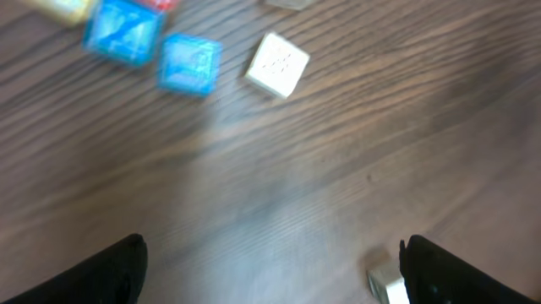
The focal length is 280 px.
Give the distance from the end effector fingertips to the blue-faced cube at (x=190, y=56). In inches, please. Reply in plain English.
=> Something like 4.6 inches.
